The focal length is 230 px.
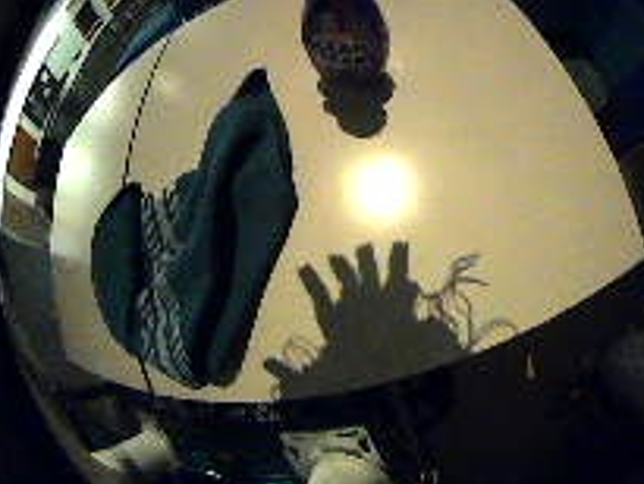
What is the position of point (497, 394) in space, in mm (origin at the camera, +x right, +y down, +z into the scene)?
(845, 888, 922)

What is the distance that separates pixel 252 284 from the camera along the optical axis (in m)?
0.274

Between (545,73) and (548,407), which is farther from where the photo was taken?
(548,407)

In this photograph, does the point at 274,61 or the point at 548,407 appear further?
the point at 548,407

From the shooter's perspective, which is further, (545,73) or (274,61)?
(274,61)

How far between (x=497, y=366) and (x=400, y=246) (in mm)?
1252

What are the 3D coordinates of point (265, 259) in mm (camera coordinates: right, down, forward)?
(-63, 19, 275)

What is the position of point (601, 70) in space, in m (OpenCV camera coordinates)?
(1.295, -0.885, 0.394)

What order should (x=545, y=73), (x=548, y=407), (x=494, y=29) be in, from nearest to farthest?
(x=545, y=73), (x=494, y=29), (x=548, y=407)

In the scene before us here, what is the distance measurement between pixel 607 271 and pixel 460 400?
121.9 centimetres

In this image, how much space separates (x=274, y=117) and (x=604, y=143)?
1.586 ft

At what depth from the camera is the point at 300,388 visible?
0.264m

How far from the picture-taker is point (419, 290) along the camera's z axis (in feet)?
0.757

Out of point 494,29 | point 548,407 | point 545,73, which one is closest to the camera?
point 545,73

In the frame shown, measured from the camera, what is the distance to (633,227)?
12.9 centimetres

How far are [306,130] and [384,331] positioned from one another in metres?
0.258

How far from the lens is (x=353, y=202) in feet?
0.866

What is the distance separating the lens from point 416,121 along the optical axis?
25.0cm

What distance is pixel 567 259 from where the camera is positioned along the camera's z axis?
0.172 m

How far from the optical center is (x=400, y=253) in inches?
9.49

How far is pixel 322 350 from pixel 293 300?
0.205ft

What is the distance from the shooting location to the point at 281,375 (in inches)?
10.73

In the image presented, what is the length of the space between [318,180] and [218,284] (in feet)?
0.524
